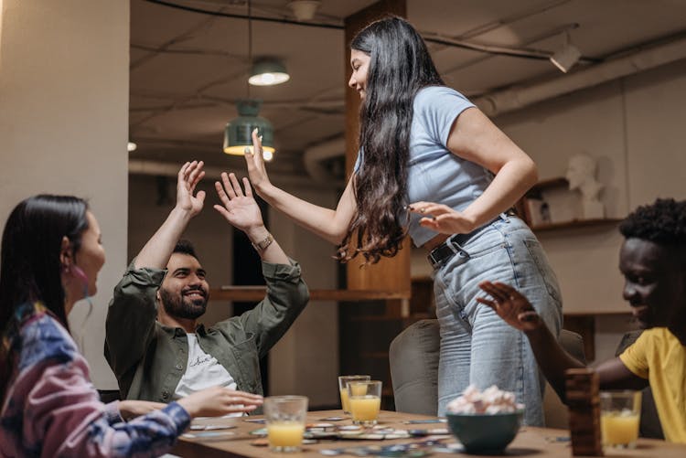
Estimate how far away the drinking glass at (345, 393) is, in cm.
202.0
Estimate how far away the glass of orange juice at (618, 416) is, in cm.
139.6
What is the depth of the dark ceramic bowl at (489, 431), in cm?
138.0
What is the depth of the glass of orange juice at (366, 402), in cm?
183.9
